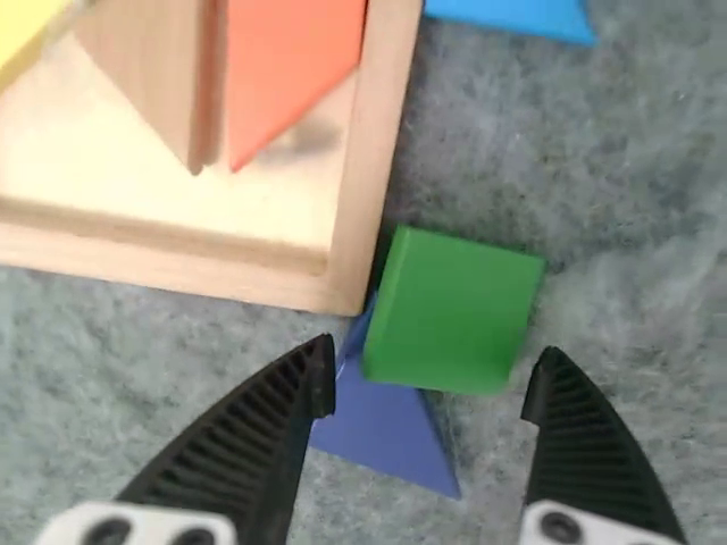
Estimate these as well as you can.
what is distance of pixel (659, 35) to the camera
(Unit: m)
0.107
How far away does pixel (368, 194) sit from the point where this was shot? (Unit: m)
0.114
Can you estimate how far pixel (368, 194) is from pixel (698, 294)? (Unit: m)
0.086
Compute the depth of pixel (698, 294) in camera coordinates. (Unit: m)
0.128
